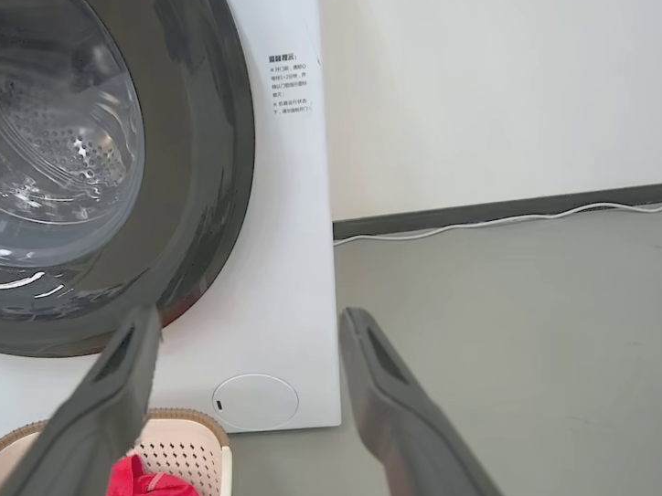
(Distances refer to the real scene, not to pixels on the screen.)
pixel x=316, y=151 to pixel x=628, y=23 straight line	866 millimeters
farther target (pixel x=430, y=191, pixel x=186, y=259)	Pixel x=430, y=191
pixel x=628, y=23 camera depth	983 millimeters
distance between pixel x=579, y=242 and pixel x=430, y=191	317 millimeters
